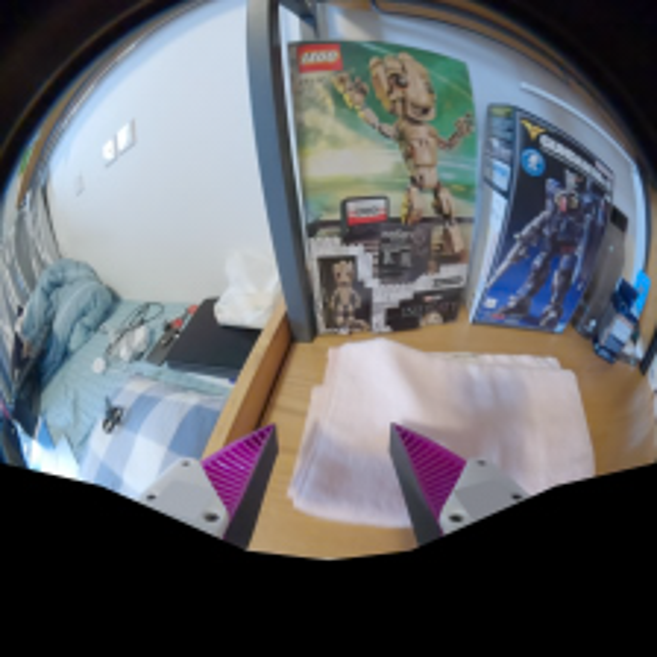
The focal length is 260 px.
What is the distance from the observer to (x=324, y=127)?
0.593ft

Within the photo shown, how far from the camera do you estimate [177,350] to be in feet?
1.660

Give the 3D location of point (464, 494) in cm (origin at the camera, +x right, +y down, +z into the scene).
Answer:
(5.0, 6.2, 6.9)

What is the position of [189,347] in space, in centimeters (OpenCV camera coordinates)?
(-30.6, 4.3, 50.3)

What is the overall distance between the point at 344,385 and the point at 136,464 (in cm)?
31.3

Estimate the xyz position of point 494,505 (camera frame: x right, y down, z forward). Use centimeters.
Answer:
(5.8, 6.2, 5.7)

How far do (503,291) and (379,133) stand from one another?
24.4 cm

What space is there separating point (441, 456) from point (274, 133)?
25.5 centimetres

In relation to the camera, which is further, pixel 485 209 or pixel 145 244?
pixel 145 244

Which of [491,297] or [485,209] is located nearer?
[485,209]

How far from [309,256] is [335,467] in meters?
0.211

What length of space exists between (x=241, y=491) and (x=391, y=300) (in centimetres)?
26.4

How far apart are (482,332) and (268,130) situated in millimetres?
355

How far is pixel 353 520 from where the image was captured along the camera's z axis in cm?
16.6

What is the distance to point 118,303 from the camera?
771 millimetres

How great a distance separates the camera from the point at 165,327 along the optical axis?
0.610 meters

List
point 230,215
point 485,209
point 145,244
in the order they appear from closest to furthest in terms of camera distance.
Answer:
point 485,209, point 230,215, point 145,244

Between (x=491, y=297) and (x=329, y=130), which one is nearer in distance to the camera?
(x=329, y=130)

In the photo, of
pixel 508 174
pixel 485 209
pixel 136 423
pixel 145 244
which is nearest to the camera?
pixel 508 174

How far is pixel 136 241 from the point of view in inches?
22.43

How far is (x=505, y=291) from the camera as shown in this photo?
27.6 cm

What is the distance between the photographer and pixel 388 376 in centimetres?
25.2

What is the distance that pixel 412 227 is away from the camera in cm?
24.6
